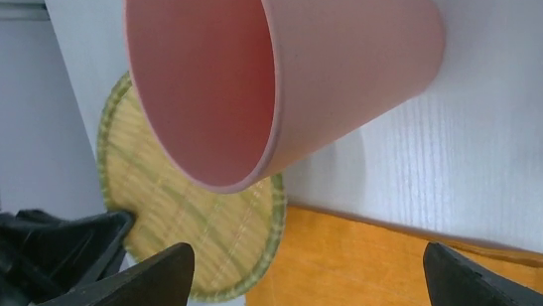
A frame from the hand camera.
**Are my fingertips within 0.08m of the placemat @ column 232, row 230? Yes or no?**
No.

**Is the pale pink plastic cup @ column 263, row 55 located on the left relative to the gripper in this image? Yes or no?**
Yes.

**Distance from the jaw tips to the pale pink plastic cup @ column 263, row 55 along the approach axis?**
3.6in.

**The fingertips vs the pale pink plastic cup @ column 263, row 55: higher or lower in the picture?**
Lower.

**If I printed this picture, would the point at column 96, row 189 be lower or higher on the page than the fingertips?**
Higher.

